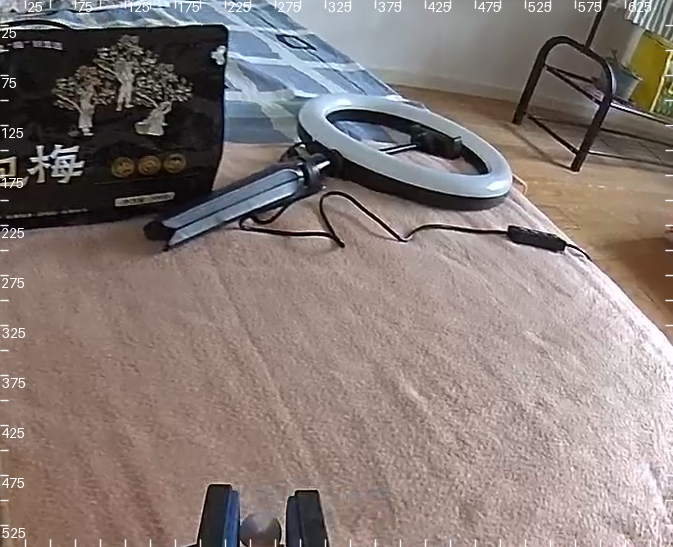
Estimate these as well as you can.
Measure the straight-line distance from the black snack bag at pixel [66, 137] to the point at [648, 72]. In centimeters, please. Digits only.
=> 219
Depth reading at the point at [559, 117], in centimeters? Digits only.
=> 226
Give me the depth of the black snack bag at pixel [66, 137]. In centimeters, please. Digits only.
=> 38
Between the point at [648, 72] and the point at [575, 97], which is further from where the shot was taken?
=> point at [575, 97]
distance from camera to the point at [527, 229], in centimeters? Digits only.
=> 60
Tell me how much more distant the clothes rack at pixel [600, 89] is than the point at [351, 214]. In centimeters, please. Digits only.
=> 130
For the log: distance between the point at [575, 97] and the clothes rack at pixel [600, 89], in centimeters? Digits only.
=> 50
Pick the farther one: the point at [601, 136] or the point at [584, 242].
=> point at [601, 136]
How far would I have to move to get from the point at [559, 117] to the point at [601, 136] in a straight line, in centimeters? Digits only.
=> 20
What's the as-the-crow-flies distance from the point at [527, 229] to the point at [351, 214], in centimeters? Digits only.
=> 19
